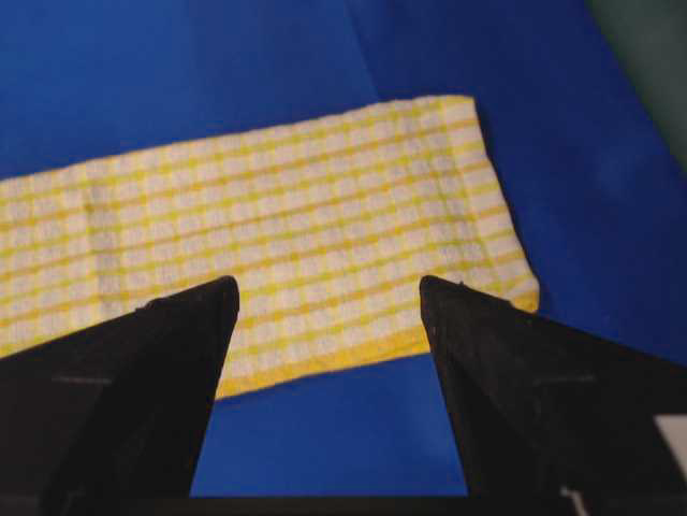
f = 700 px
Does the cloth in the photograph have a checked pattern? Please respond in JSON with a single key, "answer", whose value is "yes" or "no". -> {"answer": "yes"}
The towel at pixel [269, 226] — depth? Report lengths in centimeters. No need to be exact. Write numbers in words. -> thirty-five centimetres
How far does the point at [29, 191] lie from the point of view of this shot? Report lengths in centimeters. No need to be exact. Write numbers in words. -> thirty-five centimetres
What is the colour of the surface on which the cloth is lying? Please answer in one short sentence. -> The cloth is lying on a blue surface.
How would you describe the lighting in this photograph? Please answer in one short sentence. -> The lighting is rather dim.
